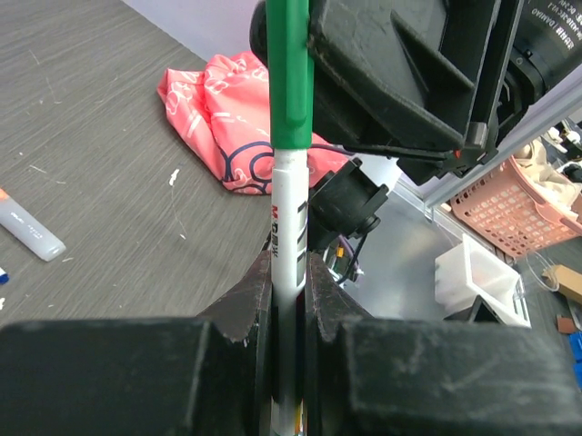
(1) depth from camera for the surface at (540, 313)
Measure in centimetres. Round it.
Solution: Somewhere near 255 cm.
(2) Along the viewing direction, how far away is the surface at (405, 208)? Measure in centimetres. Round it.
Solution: Maybe 74 cm.
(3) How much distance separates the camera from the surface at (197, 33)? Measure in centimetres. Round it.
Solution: Roughly 67 cm from the viewpoint.
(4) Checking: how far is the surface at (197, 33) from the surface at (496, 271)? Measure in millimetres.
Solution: I'd say 718 mm.
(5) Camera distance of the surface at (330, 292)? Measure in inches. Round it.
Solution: Approximately 4 in.
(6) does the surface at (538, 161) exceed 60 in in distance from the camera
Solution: no
